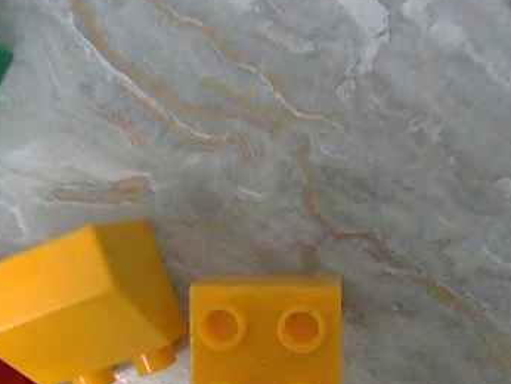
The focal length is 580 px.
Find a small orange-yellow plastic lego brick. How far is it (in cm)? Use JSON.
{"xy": [265, 331], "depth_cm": 11.6}
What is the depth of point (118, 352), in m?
0.12
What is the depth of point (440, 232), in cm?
13.2
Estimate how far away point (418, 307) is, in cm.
13.3
